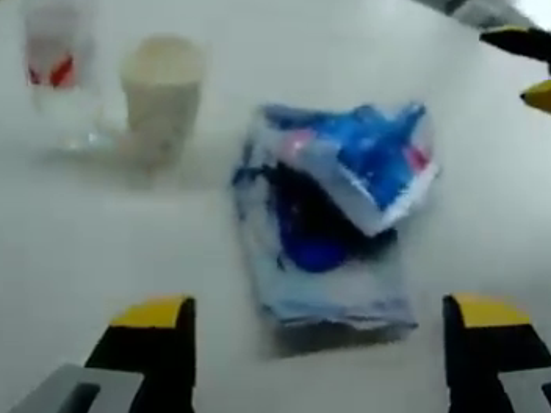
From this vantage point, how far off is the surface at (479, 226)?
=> 300 millimetres
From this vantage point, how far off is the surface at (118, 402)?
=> 60 millimetres
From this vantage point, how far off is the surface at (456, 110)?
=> 464 millimetres
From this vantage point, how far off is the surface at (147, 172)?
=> 244 millimetres
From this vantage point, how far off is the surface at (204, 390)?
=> 162 millimetres
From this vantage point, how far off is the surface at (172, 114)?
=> 215 millimetres
